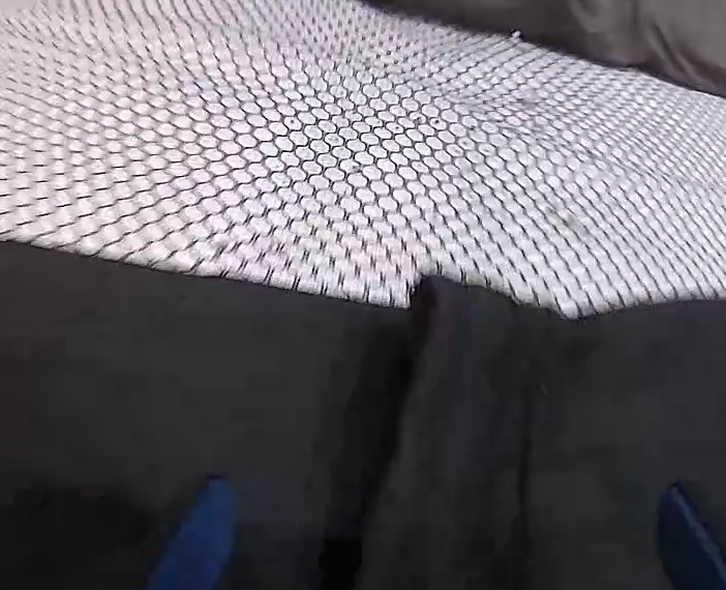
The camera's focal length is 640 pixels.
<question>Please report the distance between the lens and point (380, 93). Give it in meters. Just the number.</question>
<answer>0.327</answer>
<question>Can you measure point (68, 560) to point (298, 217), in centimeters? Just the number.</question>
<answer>16.1</answer>
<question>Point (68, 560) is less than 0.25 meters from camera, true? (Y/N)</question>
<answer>Y.</answer>
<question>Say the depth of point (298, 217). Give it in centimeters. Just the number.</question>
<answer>26.3</answer>
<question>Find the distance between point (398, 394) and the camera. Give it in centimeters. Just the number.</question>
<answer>20.7</answer>
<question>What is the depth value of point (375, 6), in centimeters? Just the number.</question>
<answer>37.2</answer>
